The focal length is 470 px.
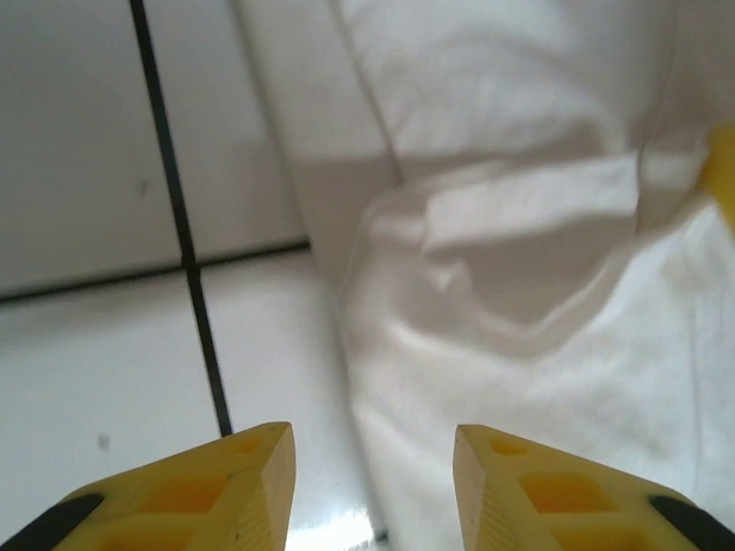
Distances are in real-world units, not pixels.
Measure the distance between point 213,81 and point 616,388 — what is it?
0.586 ft

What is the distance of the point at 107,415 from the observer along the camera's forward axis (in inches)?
5.16

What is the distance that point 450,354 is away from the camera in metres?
0.16

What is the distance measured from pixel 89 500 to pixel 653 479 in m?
0.20

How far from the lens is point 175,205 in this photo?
0.439ft

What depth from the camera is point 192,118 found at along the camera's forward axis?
0.13 m

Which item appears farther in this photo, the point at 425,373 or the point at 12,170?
the point at 425,373

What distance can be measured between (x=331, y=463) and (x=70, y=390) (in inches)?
3.10

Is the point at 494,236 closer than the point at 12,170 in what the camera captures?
No

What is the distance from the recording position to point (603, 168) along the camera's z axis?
17.4cm

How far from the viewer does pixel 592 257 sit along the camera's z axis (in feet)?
0.58

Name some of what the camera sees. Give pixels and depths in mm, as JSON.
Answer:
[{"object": "shirt", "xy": [525, 285], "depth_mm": 168}]

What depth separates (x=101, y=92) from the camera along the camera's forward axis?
127 millimetres

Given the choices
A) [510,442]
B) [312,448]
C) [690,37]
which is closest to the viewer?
[510,442]

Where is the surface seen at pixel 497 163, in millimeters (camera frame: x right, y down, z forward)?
(45, -39, 162)

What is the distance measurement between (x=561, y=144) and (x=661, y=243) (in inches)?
2.34

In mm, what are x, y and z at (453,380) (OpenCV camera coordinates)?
(29, 36, 161)

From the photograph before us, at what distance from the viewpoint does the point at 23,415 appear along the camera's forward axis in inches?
4.93
